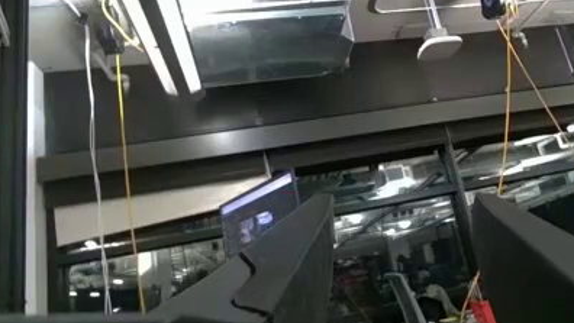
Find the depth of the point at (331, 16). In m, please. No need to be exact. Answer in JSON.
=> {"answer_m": 3.1}
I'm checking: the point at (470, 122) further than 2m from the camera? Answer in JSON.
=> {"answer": true}
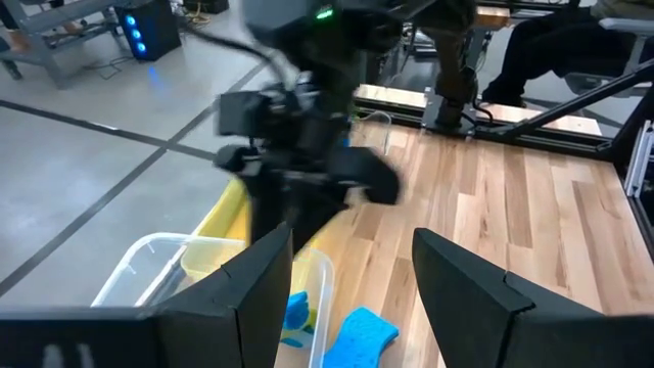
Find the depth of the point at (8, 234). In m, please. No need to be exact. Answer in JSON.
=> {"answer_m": 1.7}
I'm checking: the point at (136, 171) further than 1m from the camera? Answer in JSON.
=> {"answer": true}
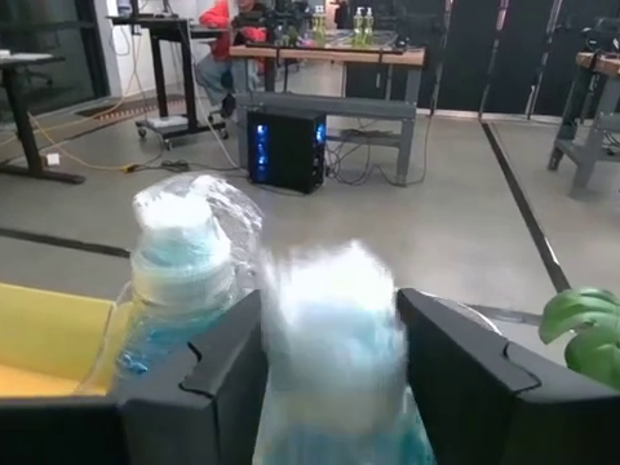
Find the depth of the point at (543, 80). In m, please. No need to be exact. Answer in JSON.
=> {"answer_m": 4.3}
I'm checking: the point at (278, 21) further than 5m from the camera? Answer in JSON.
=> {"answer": false}
